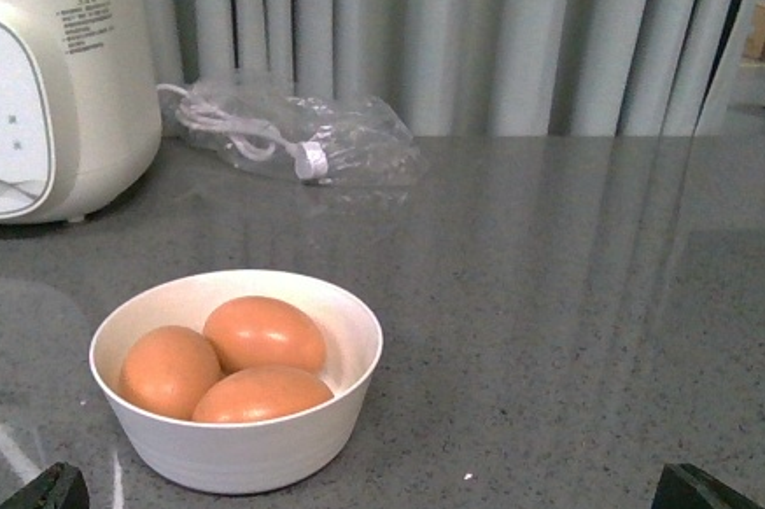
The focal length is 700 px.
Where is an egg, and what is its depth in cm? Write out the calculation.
Position in the image: (254, 331)
Edges: (203, 333), (321, 335)
Span in the image = √((321 − 203)² + (335 − 333)²) = 118 px
Physical span ≈ 5.2 cm
Distance from the camera = focal length × physical span / span in the image = 700 × 5.2 / 118 = 30.8 cm
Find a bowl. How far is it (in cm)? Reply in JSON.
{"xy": [258, 457], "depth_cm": 24.8}
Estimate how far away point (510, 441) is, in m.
0.297
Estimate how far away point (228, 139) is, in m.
0.644
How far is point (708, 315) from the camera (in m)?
0.386
